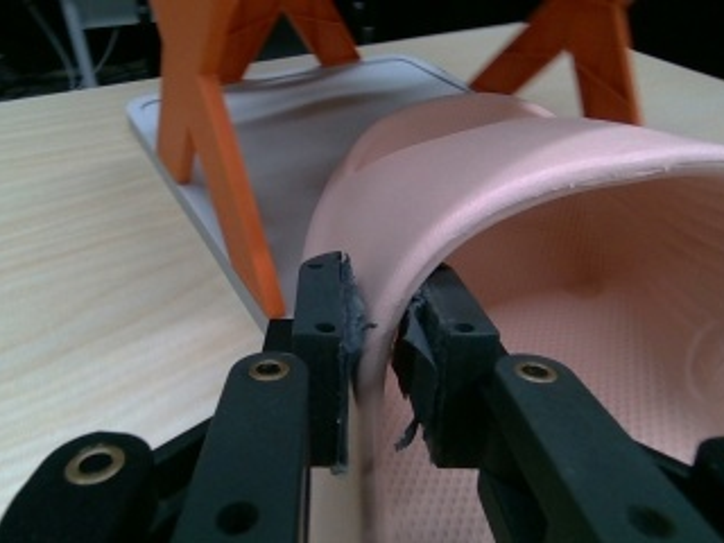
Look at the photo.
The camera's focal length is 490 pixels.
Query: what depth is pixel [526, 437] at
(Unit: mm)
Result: 63 mm
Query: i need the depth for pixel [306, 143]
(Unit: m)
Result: 0.295 m
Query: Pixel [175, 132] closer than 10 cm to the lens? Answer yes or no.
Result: no
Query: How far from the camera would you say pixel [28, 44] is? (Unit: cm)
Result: 165.1 cm
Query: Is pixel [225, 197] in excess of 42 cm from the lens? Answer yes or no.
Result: no
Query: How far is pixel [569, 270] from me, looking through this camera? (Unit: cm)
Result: 19.1 cm
